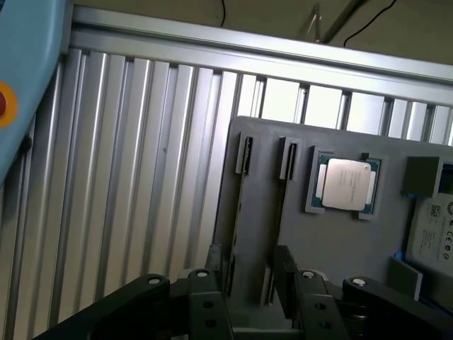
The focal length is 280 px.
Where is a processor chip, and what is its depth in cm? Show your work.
Position in the image: (347, 182)
Endpoints: (344, 209), (350, 160)
Size in pixels = √((350 - 344)² + (209 - 160)²) = 49 px
True size ≈ 4.1 cm
Distance from the camera = focal length · true size / size in pixels = 280 · 4.1 / 49 = 23.4 cm
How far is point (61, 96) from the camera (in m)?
0.251
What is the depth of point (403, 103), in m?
0.254
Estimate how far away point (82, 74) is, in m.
0.252
